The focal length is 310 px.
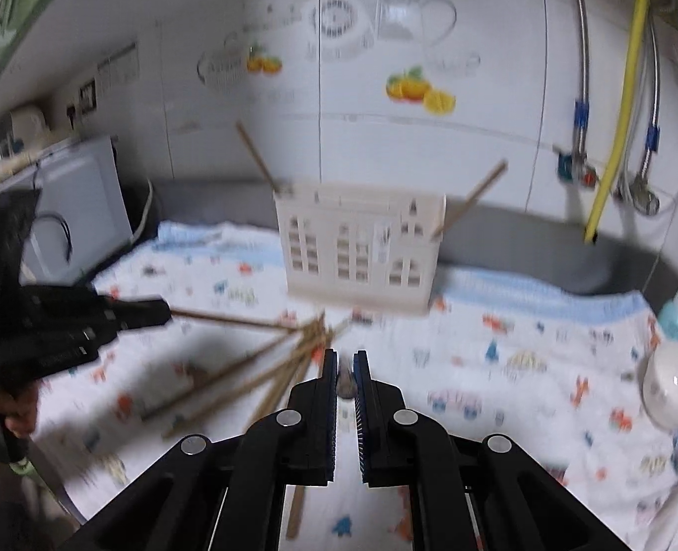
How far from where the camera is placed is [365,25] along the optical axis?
1.062ft

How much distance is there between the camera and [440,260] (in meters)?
0.465

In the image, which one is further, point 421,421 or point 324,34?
point 324,34

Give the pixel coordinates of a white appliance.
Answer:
(74, 208)

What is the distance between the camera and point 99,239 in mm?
477

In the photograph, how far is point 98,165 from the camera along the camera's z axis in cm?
43.2

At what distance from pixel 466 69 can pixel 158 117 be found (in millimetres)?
565

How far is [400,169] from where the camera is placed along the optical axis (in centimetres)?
43.2

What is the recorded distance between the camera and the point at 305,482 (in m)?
0.066

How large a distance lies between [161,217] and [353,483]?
0.623 m

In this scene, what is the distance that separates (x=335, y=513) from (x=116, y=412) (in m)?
0.246

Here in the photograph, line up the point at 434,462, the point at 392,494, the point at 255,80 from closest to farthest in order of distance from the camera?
the point at 434,462 < the point at 392,494 < the point at 255,80

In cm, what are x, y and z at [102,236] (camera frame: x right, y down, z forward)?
(-48.3, -8.4, 48.4)

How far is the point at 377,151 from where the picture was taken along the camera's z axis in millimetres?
427

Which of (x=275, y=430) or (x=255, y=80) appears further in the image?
(x=255, y=80)

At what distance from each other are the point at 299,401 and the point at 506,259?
0.442m

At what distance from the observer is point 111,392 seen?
0.845 ft

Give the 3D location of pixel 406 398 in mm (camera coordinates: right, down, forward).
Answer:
(65, 119, 274)
